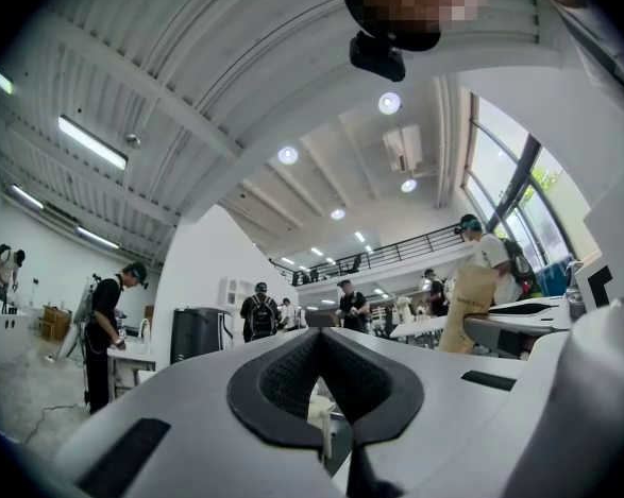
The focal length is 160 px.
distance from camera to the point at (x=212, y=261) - 272 cm
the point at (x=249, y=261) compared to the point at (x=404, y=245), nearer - the point at (x=249, y=261)
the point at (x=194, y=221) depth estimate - 226 cm
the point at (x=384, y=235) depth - 526 cm
